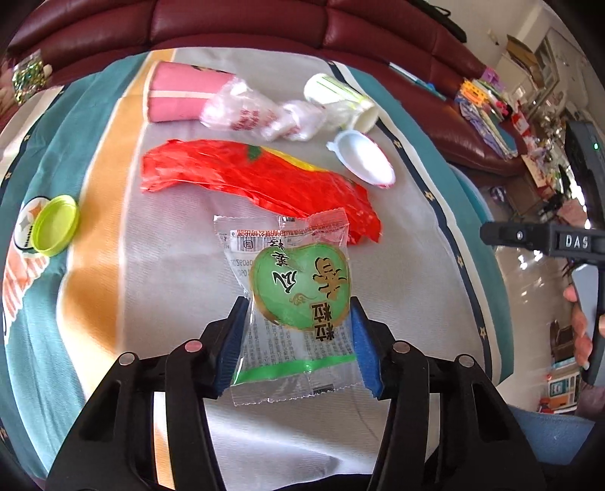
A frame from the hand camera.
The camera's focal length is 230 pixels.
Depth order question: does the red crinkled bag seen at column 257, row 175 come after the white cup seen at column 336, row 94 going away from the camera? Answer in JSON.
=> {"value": false}
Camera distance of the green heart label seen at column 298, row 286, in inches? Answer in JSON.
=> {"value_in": 4}
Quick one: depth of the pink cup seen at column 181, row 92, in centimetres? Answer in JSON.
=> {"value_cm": 16}
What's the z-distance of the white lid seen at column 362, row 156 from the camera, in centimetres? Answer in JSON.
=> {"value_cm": 23}
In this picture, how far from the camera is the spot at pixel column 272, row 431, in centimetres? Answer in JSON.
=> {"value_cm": 11}
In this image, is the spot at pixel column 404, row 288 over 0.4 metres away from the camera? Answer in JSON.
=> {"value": false}
